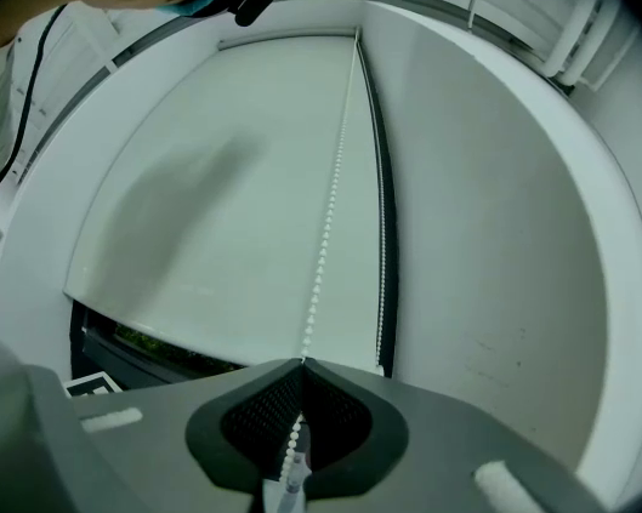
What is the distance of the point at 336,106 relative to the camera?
36.8cm

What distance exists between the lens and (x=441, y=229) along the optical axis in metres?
0.161

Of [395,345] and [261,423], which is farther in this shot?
[395,345]

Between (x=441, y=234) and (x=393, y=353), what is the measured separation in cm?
16.7

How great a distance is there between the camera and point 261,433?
59mm

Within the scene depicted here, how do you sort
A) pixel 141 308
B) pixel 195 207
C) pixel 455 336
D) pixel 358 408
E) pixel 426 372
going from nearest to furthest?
pixel 358 408
pixel 455 336
pixel 426 372
pixel 141 308
pixel 195 207

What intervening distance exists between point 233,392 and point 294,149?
34.4 cm

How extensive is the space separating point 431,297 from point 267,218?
226 millimetres

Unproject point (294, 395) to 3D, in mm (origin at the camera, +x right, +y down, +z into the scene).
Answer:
(-15, 81, 89)

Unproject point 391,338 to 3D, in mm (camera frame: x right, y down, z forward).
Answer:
(98, 111, 229)

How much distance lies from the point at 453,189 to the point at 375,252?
0.456 feet

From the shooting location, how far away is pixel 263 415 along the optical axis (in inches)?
2.48

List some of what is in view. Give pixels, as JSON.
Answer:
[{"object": "white bead chain", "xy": [327, 221]}]

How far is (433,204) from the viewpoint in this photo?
17.6 cm

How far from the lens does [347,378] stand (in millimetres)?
77

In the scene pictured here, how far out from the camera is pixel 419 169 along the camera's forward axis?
0.687ft

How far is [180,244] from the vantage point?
0.748 ft

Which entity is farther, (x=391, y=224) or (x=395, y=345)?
(x=391, y=224)
